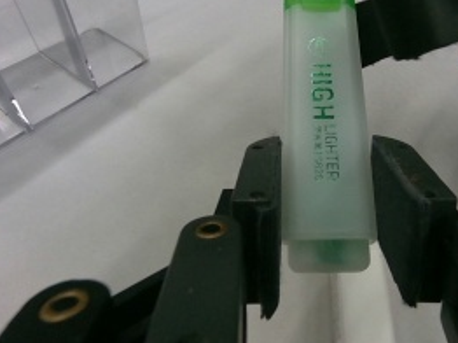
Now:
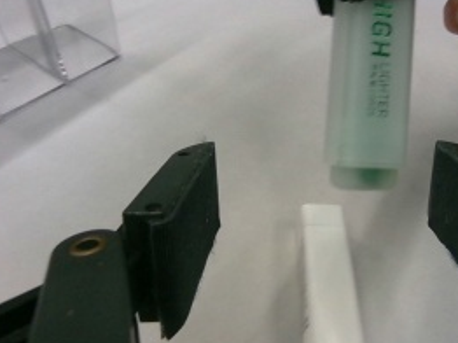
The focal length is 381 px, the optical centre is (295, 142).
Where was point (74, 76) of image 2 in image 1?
[102, 82]
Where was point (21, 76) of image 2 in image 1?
[52, 84]
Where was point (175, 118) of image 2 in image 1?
[205, 123]
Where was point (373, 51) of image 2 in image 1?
moved
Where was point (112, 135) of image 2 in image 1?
[142, 143]
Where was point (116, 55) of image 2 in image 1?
[144, 59]
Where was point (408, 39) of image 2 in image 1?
moved
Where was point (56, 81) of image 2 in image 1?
[86, 88]
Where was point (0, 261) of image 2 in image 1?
[34, 276]
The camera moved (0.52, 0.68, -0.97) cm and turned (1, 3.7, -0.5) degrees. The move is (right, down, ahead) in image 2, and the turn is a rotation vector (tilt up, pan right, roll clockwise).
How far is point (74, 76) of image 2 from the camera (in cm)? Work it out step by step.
Match in image 1: (102, 82)
Lens distortion: small
Corrected for the turn = (102, 82) rotated by (-1, -3.7, 0.5) degrees = (71, 85)
Disparity in y = 85 - 76 = 9 px, too small to triangulate
Depth ~ 22.9 cm
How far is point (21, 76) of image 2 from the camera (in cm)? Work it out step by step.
Match in image 1: (52, 84)
Lens distortion: small
Corrected for the turn = (52, 84) rotated by (-1, -3.7, 0.5) degrees = (17, 86)
Disparity in y = 86 - 76 = 10 px
Pixels from centre = 86 - 142 = -56 px
Depth = (focal length * move down - pixels from centre * move ahead) / disparity = (381 * 0.68 - (-56) * (-0.97)) / 10 = (259.08 - 54.32) / 10 = 204.76 / 10 = 20.5 cm
